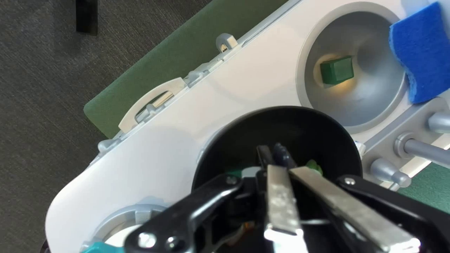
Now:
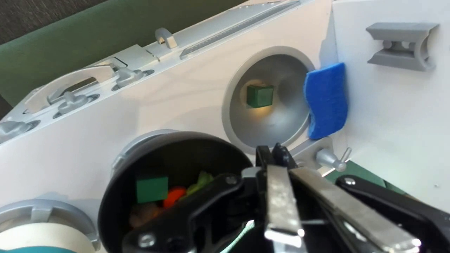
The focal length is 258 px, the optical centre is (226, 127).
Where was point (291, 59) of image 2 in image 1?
[367, 17]
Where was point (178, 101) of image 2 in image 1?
[248, 87]
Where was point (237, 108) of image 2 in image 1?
[314, 90]
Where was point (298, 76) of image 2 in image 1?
[379, 35]
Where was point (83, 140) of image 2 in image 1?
[167, 142]
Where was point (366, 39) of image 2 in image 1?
out of view
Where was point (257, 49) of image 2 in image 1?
[323, 12]
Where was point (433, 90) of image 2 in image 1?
out of view
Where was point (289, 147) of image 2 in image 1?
[388, 120]
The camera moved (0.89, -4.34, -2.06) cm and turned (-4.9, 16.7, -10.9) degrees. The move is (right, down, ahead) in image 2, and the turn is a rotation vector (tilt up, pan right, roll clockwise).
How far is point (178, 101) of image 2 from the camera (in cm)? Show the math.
Match in image 1: (248, 87)
Lens distortion: small
With the camera's turn undone = (248, 87) rotated by (4.9, -16.7, 10.9) degrees = (182, 61)
Disparity in y = 61 - 101 = -40 px
Pixels from centre = 61 - 127 = -66 px
Depth = (focal length * move down - pixels from centre * move ahead) / disparity = (258 * (-4.34) - (-66) * (-2.06)) / (-40) = (-1119.72 - 135.96) / (-40) = -1255.68 / (-40) = 31.4 cm
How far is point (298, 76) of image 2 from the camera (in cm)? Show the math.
Match in image 1: (379, 35)
Lens distortion: small
With the camera's turn undone = (379, 35) rotated by (4.9, -16.7, 10.9) degrees = (308, 44)
Disparity in y = 44 - 76 = -32 px
Pixels from centre = 44 - 127 = -83 px
Depth = (focal length * move down - pixels from centre * move ahead) / disparity = (258 * (-4.34) - (-83) * (-2.06)) / (-32) = (-1119.72 - 170.98) / (-32) = -1290.7 / (-32) = 40.3 cm
